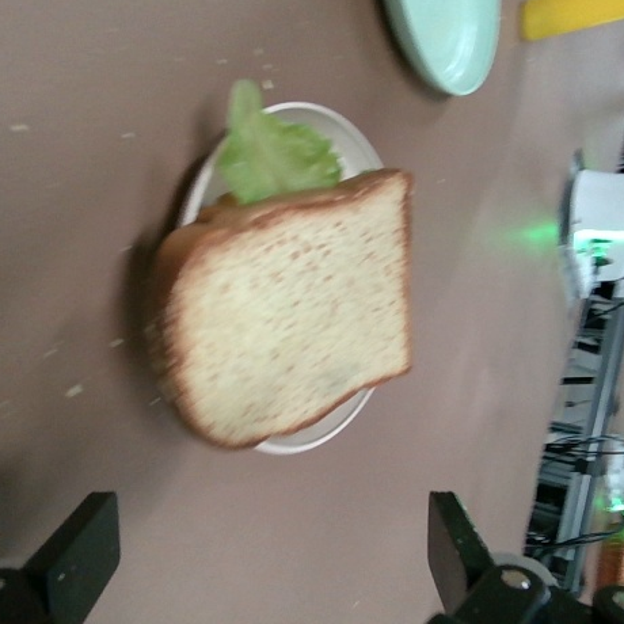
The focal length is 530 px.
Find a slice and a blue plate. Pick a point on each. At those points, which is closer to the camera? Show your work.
Slice: pixel (284, 290), depth: about 24.6 cm
Blue plate: pixel (444, 14), depth: about 45.7 cm
Depths: 24.6 < 45.7
Closer to the camera: slice
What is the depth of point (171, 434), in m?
0.28
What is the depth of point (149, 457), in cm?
26.4
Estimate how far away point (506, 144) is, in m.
0.62
